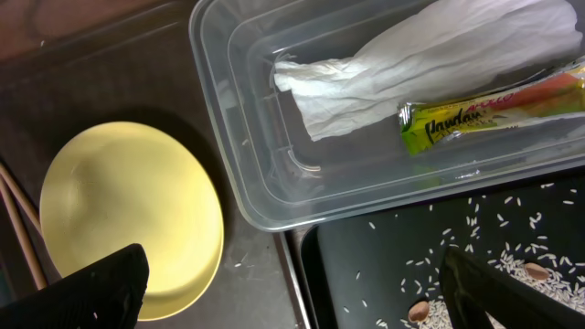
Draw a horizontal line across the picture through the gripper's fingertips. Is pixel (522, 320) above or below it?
below
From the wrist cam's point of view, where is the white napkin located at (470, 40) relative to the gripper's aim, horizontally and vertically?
right by 12.8 centimeters / up by 6.4 centimeters
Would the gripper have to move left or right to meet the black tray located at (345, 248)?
right
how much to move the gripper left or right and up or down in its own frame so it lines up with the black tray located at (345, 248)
right by 4.9 centimeters / down by 10.6 centimeters
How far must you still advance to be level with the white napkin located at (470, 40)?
about 15.8 centimeters
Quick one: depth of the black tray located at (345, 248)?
about 26.2 centimeters
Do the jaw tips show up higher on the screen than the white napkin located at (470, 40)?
no
